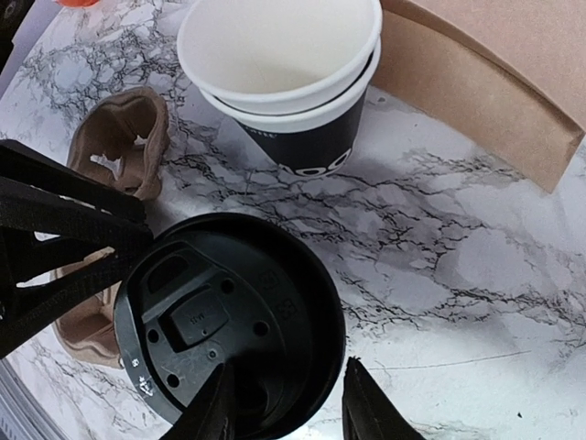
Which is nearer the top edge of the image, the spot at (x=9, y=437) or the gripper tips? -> the gripper tips
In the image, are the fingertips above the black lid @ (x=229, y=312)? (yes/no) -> no
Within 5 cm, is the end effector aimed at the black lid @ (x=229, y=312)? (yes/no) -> yes
